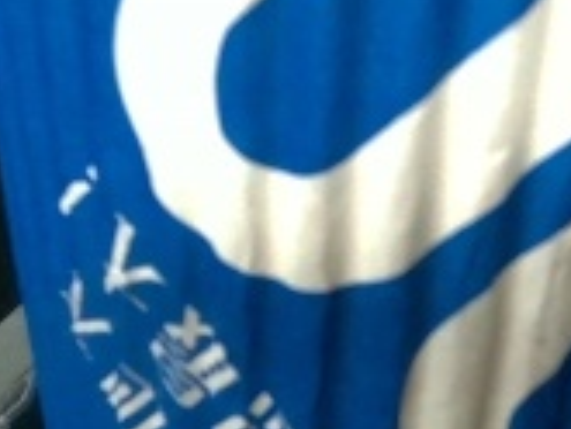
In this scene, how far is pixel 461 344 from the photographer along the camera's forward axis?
4.9 centimetres

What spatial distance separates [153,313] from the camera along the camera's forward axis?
5.2cm

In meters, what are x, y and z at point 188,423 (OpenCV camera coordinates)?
(-0.007, 0.015, 0.053)

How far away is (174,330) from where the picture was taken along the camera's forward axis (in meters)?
0.051

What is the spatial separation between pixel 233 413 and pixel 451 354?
1.6 centimetres

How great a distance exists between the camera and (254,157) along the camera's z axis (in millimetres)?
47

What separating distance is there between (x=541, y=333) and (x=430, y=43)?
0.066ft

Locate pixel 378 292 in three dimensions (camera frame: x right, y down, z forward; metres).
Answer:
(0.006, 0.005, 0.048)

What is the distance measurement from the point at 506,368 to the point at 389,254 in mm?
11

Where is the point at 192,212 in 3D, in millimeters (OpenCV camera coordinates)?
(-6, 0, 49)

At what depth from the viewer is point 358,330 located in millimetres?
49

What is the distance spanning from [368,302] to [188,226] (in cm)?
1.3

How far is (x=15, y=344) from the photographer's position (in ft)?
0.257

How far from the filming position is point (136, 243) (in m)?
0.051

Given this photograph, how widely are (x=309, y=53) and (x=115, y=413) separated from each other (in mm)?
30

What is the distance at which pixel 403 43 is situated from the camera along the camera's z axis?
0.146 ft

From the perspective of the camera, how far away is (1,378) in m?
0.073

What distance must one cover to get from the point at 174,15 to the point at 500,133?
0.021 metres
